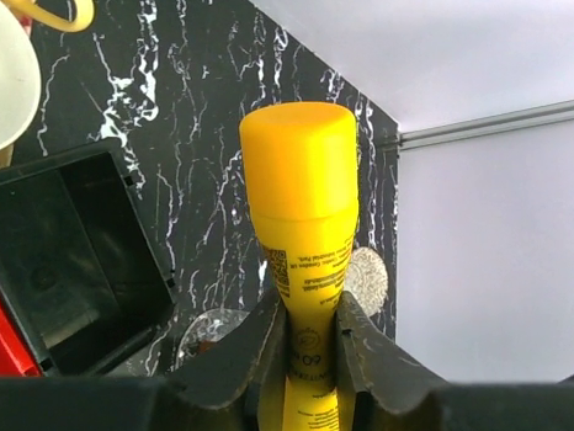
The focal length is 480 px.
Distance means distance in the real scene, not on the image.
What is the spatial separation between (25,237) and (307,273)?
0.341 metres

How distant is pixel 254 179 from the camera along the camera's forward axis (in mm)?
109

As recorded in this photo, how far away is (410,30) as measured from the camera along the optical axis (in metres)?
0.675

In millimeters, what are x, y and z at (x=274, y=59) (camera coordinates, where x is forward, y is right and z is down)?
(667, -17, -213)

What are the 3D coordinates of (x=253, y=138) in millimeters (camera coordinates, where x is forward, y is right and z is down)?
(103, -7, -16)

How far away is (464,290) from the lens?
0.894 m

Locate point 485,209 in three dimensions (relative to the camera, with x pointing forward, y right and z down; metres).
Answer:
(0.900, 0.382, -0.011)

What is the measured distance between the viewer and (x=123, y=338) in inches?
16.09

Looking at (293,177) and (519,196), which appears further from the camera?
(519,196)

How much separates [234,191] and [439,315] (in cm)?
53.7

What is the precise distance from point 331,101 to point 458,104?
268 millimetres

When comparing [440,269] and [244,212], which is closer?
[244,212]

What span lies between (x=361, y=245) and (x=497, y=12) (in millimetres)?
399

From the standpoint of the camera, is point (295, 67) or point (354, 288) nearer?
point (295, 67)

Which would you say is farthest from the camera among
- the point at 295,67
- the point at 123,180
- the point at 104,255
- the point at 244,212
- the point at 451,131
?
the point at 451,131

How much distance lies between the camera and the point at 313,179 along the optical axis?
0.103 m

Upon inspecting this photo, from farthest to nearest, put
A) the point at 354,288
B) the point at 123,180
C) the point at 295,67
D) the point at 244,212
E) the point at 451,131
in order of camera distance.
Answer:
the point at 451,131, the point at 354,288, the point at 295,67, the point at 244,212, the point at 123,180

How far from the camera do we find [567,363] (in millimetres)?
764

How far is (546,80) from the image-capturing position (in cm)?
77.9

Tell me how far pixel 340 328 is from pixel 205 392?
0.041m

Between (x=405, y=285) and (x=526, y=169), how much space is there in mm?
321

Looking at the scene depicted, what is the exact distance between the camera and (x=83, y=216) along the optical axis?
16.43 inches

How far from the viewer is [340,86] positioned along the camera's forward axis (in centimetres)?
80.5
